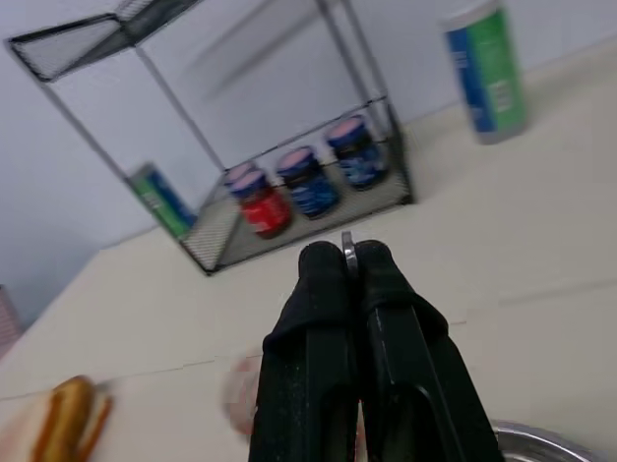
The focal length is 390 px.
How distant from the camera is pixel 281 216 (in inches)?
20.21

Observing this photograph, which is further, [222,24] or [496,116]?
[222,24]

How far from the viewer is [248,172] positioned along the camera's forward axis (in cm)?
52.7

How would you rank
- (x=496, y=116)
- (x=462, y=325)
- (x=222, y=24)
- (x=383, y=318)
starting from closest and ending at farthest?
(x=383, y=318), (x=462, y=325), (x=496, y=116), (x=222, y=24)

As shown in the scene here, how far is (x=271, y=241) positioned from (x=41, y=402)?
306 mm

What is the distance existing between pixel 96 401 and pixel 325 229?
31.4 cm

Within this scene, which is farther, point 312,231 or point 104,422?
point 312,231

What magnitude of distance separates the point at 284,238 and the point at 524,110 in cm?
31.1

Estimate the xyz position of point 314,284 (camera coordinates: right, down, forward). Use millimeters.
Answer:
(1, 10, 76)

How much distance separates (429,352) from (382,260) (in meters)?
0.026

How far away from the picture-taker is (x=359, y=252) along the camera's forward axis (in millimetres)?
92

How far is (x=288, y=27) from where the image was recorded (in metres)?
0.538

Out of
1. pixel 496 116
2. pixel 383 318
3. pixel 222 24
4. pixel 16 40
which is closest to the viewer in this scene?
pixel 383 318

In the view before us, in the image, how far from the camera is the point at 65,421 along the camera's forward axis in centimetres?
36.9

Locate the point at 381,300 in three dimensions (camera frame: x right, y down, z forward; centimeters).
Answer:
(1.3, 1.2, 6.9)

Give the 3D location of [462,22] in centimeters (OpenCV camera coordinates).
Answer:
(15.0, -20.4, 37.7)

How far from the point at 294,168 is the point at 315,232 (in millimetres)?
82

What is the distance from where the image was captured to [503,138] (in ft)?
1.426

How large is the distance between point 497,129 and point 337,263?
41.3 cm

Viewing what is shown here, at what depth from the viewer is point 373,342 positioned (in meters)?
0.064

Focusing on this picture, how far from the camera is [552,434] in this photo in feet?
0.584

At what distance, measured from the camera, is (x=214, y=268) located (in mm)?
539
